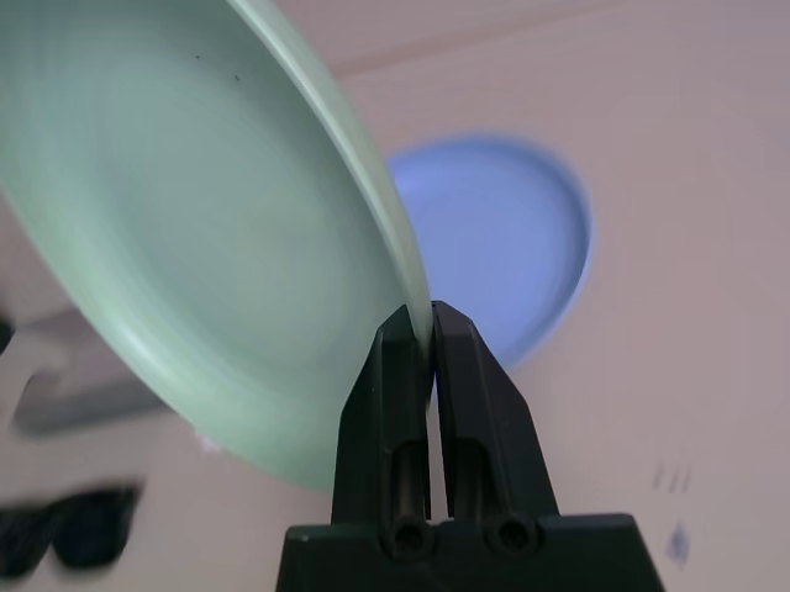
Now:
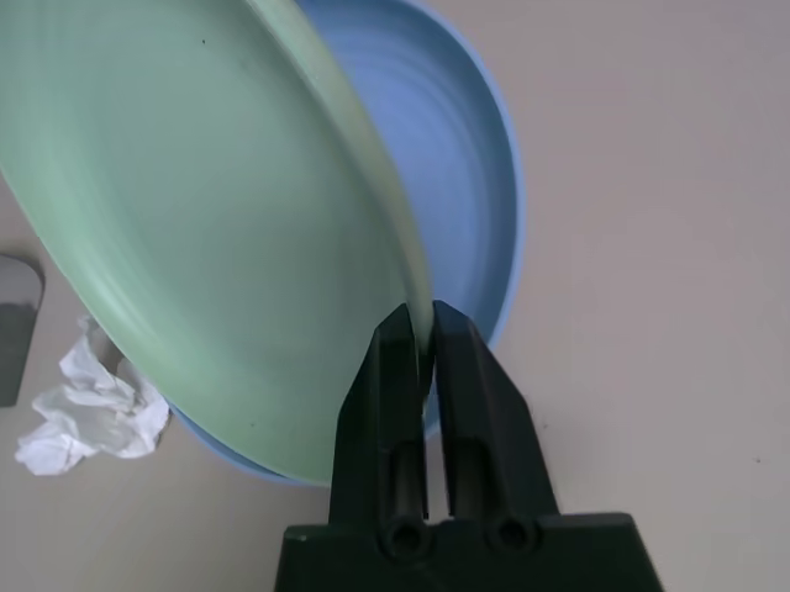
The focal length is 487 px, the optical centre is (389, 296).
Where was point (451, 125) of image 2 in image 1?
[504, 182]
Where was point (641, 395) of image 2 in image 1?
[664, 336]
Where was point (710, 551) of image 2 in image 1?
[731, 433]
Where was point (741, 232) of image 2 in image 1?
[718, 224]
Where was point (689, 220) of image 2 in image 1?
[681, 221]
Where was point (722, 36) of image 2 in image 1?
[685, 108]
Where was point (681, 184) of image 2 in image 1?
[672, 200]
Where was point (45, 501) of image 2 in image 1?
[222, 470]
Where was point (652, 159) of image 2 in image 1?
[649, 187]
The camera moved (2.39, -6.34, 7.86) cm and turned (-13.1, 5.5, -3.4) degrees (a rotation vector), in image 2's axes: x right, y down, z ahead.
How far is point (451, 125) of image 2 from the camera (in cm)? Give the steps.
In image 1: (504, 182)
Lens distortion: small
Corrected for the turn = (504, 182) rotated by (13.1, -5.5, 3.4) degrees = (473, 66)
Disparity in y = 66 - 125 = -59 px
Pixels from centre = 66 - 296 = -230 px
Depth = (focal length * move down - pixels from centre * move ahead) / disparity = (487 * (-6.34) - (-230) * 7.86) / (-59) = (-3087.58 - (-1807.8)) / (-59) = -1279.78 / (-59) = 21.7 cm
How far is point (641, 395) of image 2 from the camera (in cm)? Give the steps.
In image 1: (664, 336)
Lens distortion: small
Corrected for the turn = (664, 336) rotated by (13.1, -5.5, 3.4) degrees = (607, 239)
Disparity in y = 239 - 395 = -156 px
Pixels from centre = 239 - 296 = -57 px
Depth = (focal length * move down - pixels from centre * move ahead) / disparity = (487 * (-6.34) - (-57) * 7.86) / (-156) = (-3087.58 - (-448.02)) / (-156) = -2639.56 / (-156) = 16.9 cm
